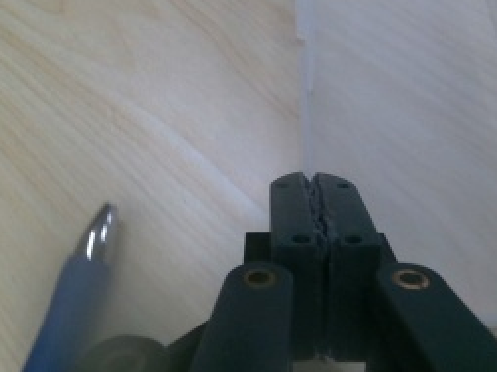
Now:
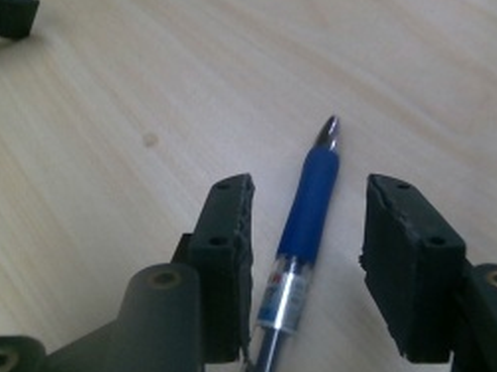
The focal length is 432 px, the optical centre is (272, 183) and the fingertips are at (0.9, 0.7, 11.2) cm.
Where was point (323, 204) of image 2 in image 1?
[73, 336]
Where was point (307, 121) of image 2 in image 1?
[87, 203]
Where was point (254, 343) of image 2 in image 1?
out of view
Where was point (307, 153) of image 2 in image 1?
[64, 261]
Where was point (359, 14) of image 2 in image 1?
[173, 46]
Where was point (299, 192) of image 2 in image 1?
[44, 327]
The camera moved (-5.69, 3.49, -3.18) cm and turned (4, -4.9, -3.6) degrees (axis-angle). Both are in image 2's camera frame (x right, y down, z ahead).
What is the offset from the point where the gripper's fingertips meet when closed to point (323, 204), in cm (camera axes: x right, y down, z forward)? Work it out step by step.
In image 1: (73, 336)
Lens distortion: small
Corrected for the turn = (73, 336) rotated by (-4, 4.9, 3.6) degrees = (102, 353)
Parallax in x = 102 − 323 = -221 px
Pixels from centre = 102 − 272 = -170 px
Depth = (focal length × move right − pixels from centre × move ahead) / parallax = (432 × (-5.69) − (-170) × (-3.18)) / (-221) = (-2458.08 − 540.6) / (-221) = -2998.68 / (-221) = 13.6 cm
Right of the camera = (x − centre x) × depth / focal length = (323 − 272) × 13.6 / 432 = 1.6 cm
Down from the camera = (y − centre y) × depth / focal length = (204 − 183) × 13.6 / 432 = 0.7 cm
Offset = (right, down, depth) − fingertips = (1.6, 0.7, 13.6) − (0.9, 0.7, 11.2) = (0.7, 0.0, 2.4) cm
Would closing now pinch that exact spot? no
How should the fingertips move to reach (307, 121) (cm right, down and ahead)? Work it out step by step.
In image 1: (87, 203)
Lens distortion: small
Corrected for the turn = (87, 203) rotated by (-4, 4.9, 3.6) degrees = (127, 222)
Parallax in x = 127 − 307 = -180 px
Pixels from centre = 127 − 272 = -145 px
Depth = (focal length × move right − pixels from centre × move ahead) / parallax = (432 × (-5.69) − (-145) × (-3.18)) / (-180) = (-2458.08 − 461.1) / (-180) = -2919.18 / (-180) = 16.2 cm
Right of the camera = (x − centre x) × depth / focal length = (307 − 272) × 16.2 / 432 = 1.3 cm
Down from the camera = (y − centre y) × depth / focal length = (121 − 183) × 16.2 / 432 = -2.3 cm
Offset = (right, down, depth) − fingertips = (1.3, -2.3, 16.2) − (0.9, 0.7, 11.2) = (0.4, -3.0, 5.0) cm
Would closing now pinch that exact spot? no
